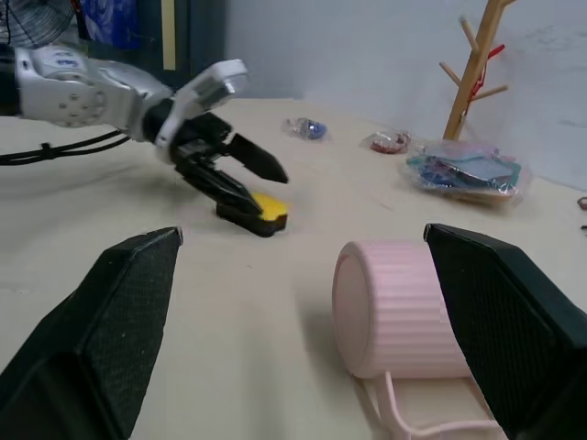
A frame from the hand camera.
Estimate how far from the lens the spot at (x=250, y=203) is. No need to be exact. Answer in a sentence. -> The spot at (x=250, y=203) sits 0.31 meters from the camera.
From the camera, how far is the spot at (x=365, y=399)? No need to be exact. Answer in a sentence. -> The spot at (x=365, y=399) is at a depth of 0.19 meters.
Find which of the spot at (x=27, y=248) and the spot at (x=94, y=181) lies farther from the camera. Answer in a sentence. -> When the spot at (x=27, y=248) and the spot at (x=94, y=181) are compared by camera distance, the farther is the spot at (x=94, y=181).
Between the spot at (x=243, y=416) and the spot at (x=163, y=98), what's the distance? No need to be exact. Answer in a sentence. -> Taking depth into account, the spot at (x=243, y=416) and the spot at (x=163, y=98) are 0.28 meters apart.
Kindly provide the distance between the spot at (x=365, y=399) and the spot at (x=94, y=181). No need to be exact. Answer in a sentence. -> The spot at (x=365, y=399) and the spot at (x=94, y=181) sit about 0.33 meters from each other.
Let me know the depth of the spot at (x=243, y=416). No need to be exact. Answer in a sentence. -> The distance from the camera to the spot at (x=243, y=416) is 0.18 meters.
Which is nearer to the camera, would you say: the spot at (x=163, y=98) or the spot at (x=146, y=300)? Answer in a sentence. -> The nearer to the camera, of the spot at (x=163, y=98) and the spot at (x=146, y=300), is the spot at (x=146, y=300).
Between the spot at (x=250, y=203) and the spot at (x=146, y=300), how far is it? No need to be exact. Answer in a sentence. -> Going straight from the spot at (x=146, y=300) to the spot at (x=250, y=203) covers 0.24 meters.
